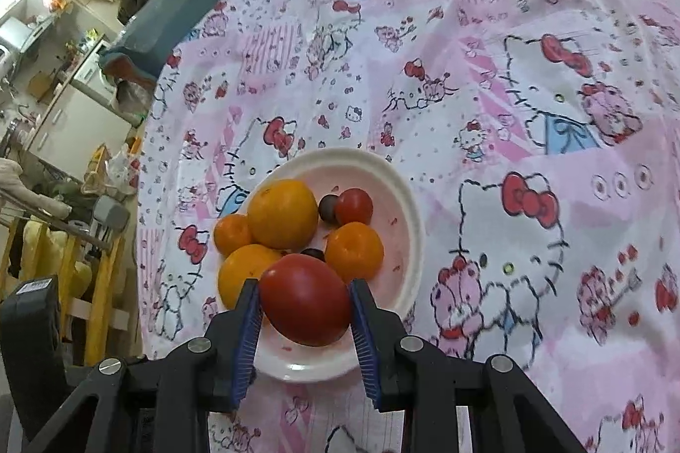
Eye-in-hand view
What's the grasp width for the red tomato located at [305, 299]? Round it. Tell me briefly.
Best guess: 0.04 m.
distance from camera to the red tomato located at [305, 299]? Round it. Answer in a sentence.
It's about 0.11 m away.
